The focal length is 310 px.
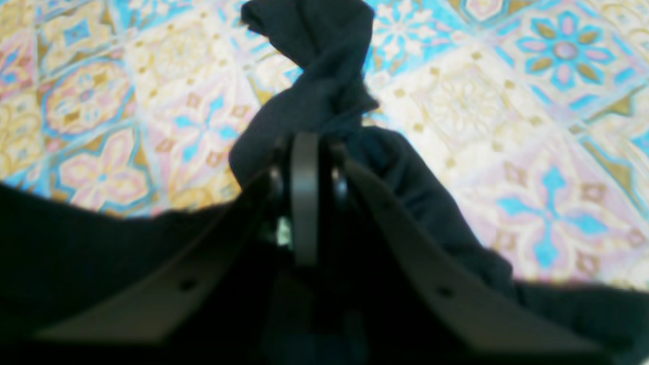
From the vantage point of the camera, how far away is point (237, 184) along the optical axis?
0.729 ft

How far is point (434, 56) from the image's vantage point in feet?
0.821

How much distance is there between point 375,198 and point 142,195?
207 mm

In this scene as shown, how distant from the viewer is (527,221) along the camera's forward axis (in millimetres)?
200

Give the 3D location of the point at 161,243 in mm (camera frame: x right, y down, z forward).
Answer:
(-112, 42, 211)

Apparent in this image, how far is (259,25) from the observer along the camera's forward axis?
279 millimetres

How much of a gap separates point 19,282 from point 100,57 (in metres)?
0.202

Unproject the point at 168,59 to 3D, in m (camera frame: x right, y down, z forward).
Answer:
(-0.141, -0.112, 0.275)

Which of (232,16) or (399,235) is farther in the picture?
(232,16)

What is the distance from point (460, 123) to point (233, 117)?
6.76 inches

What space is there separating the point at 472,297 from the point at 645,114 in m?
0.263

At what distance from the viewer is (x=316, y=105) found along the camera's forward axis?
0.666 ft

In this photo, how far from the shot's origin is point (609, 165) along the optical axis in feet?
0.682

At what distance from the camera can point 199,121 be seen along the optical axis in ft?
0.811

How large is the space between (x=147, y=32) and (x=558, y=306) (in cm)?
37.4

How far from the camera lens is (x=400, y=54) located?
254 mm

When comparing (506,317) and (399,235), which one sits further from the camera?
(399,235)

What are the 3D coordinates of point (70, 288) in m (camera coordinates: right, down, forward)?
(-0.172, 0.072, 0.205)

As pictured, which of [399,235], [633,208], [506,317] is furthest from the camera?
[633,208]

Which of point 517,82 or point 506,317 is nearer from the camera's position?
point 506,317

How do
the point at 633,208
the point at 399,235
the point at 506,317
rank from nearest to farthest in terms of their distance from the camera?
the point at 506,317
the point at 399,235
the point at 633,208

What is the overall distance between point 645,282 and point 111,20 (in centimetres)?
46.9

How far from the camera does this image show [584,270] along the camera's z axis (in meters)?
0.187
